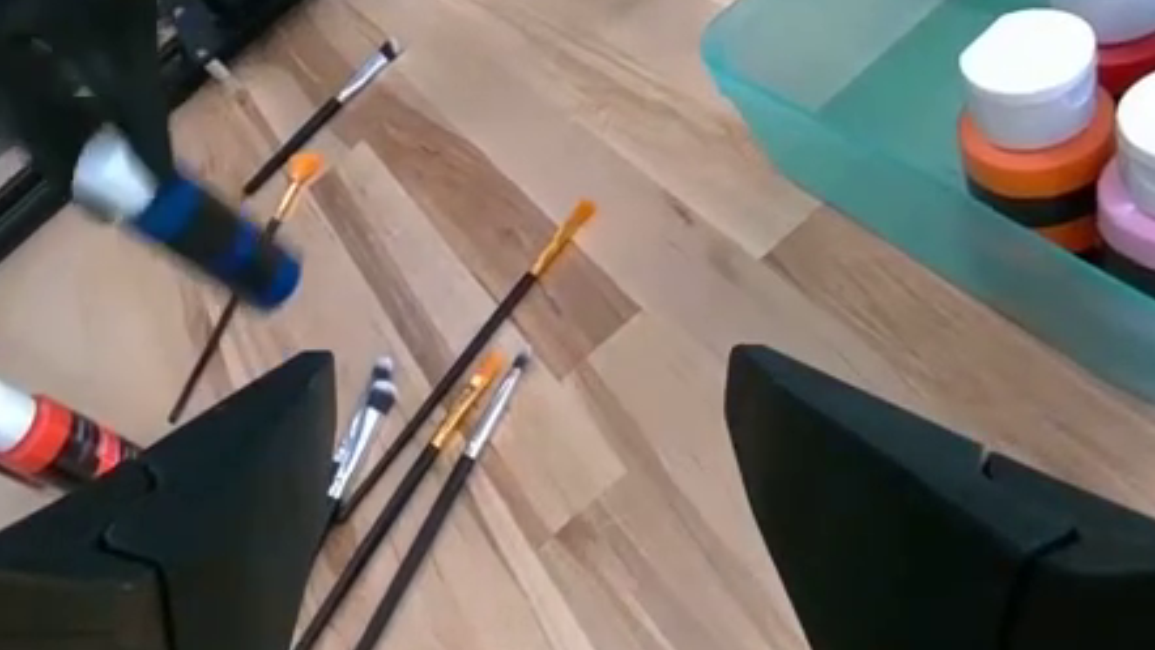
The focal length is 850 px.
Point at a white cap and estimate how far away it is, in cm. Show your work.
Location: (1033, 58)
Edges: (1028, 11), (1028, 147)
Apparent size = 147 - 11 = 136 px
True size ~ 3.2 cm
Distance from the camera = focal length * true size / apparent size = 850 * 3.2 / 136 = 20.0 cm
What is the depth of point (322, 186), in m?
0.501
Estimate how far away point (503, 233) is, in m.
0.399
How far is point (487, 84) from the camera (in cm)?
47.6
